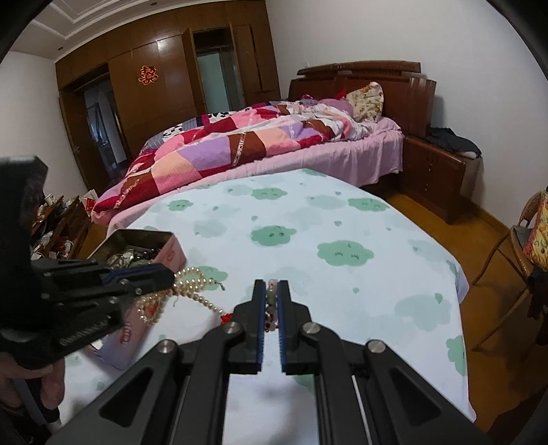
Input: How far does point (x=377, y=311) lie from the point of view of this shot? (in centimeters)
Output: 18.2
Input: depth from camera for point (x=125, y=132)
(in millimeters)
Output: 2453
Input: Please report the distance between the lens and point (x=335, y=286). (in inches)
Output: 8.7
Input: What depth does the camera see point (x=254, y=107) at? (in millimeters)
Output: 2110
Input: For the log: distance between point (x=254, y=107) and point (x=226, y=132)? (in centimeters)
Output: 119.0
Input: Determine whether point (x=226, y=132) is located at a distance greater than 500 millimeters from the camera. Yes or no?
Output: Yes
